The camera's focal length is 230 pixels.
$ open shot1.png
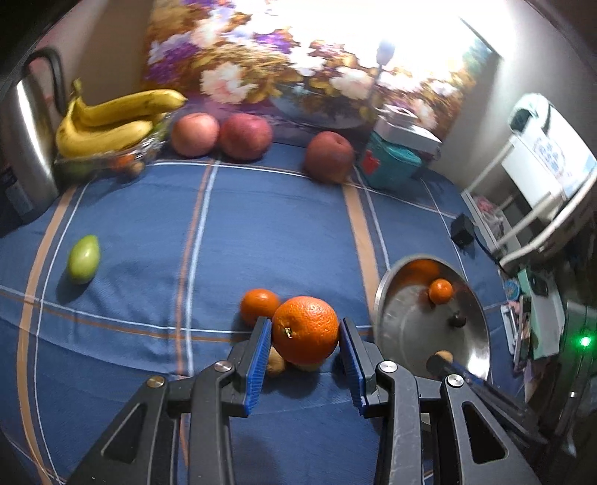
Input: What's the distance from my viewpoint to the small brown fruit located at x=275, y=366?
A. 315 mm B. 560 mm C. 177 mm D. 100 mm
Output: C. 177 mm
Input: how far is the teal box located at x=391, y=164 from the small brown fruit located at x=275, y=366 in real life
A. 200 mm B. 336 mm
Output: B. 336 mm
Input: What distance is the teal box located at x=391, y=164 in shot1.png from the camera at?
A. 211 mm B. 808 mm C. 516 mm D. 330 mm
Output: D. 330 mm
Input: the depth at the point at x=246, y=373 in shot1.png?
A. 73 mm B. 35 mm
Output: A. 73 mm
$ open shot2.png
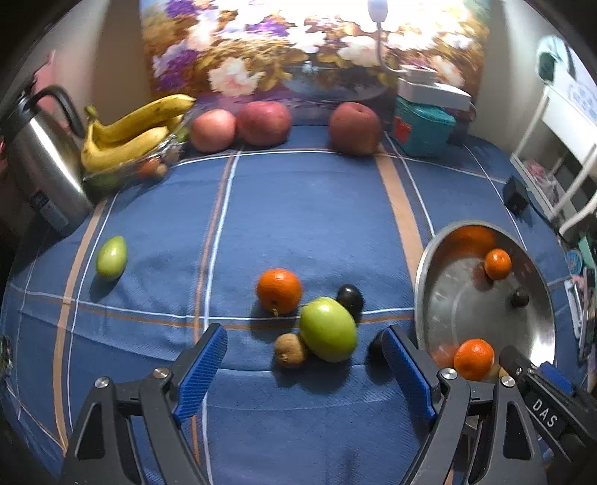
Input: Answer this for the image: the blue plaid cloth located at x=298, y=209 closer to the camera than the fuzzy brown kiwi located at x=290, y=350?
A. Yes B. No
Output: B. No
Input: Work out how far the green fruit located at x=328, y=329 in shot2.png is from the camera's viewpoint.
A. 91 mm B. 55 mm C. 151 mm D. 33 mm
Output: C. 151 mm
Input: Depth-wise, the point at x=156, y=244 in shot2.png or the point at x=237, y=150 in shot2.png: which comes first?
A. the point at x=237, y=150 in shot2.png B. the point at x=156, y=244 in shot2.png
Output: B. the point at x=156, y=244 in shot2.png
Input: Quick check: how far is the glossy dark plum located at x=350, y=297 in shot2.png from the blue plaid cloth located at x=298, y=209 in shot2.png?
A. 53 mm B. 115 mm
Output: B. 115 mm
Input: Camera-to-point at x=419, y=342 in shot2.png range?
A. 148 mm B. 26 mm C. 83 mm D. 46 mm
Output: A. 148 mm
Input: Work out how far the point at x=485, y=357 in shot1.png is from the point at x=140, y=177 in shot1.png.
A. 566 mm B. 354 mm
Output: A. 566 mm
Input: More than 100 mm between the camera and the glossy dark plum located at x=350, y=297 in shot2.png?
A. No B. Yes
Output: B. Yes
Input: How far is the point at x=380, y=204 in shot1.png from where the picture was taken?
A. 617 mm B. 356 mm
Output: B. 356 mm
